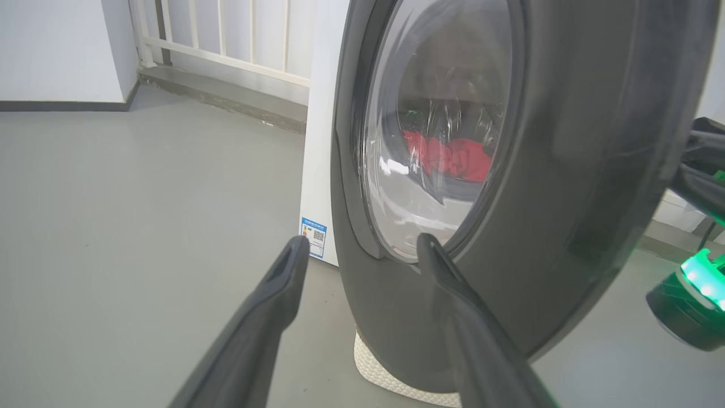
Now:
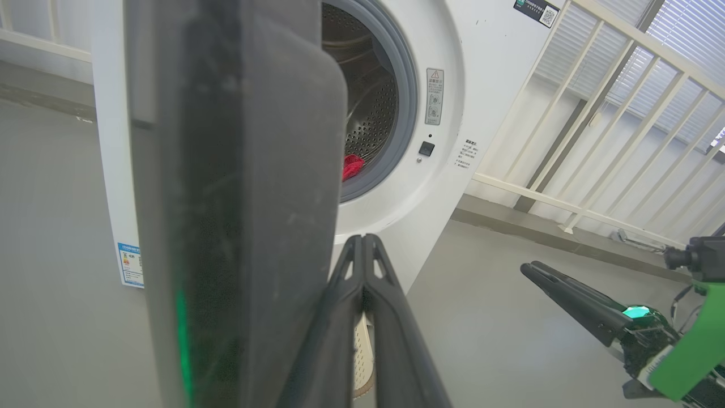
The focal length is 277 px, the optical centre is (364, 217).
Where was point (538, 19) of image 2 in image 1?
out of view
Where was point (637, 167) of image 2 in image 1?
out of view
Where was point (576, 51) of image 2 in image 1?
out of view
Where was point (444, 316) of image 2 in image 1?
[583, 343]
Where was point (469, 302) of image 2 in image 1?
[617, 335]
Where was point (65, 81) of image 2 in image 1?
[253, 90]
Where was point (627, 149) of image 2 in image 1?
out of view
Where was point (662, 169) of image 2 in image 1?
out of view
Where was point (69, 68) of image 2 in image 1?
[257, 79]
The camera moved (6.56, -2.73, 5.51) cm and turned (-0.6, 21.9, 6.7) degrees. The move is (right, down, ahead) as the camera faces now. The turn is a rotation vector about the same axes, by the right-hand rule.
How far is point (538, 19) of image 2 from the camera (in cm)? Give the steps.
Match in image 1: out of view, so can't triangulate
Depth by eye ≈ 37.2 cm
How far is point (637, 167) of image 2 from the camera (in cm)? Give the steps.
Match in image 1: out of view, so can't triangulate
Depth by eye ≈ 145.5 cm
